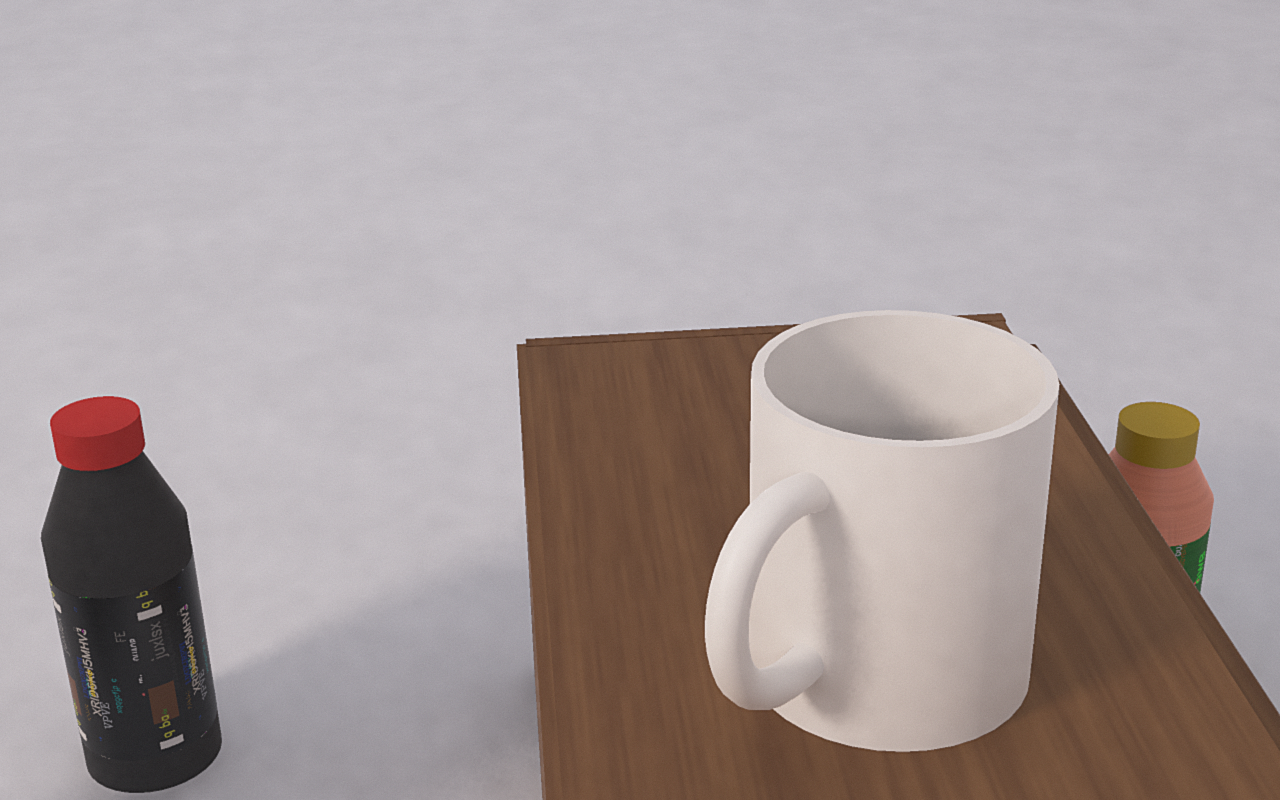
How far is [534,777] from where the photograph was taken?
665mm

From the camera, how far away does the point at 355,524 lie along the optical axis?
0.827 metres

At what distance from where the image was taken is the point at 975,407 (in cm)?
47.2

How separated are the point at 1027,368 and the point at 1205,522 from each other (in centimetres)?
27.2

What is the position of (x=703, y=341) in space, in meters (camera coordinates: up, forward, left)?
(0.021, 0.656, -0.023)

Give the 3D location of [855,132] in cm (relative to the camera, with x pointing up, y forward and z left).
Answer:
(19.3, 129.7, -15.5)

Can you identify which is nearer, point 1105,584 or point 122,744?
point 1105,584

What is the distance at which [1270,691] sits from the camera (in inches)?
27.68

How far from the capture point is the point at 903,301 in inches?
40.76

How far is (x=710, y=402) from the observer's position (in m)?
0.614

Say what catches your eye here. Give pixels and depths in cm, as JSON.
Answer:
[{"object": "bottle", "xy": [127, 604], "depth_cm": 62.4}]

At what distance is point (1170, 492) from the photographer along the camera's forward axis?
0.679 metres

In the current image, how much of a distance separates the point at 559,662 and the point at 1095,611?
149 mm

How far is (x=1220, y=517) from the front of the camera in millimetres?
819

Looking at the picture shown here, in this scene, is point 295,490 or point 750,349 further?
point 295,490

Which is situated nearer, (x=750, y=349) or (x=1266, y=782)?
(x=1266, y=782)

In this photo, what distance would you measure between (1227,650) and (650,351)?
23.7 centimetres

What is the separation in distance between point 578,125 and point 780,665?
3.048 feet
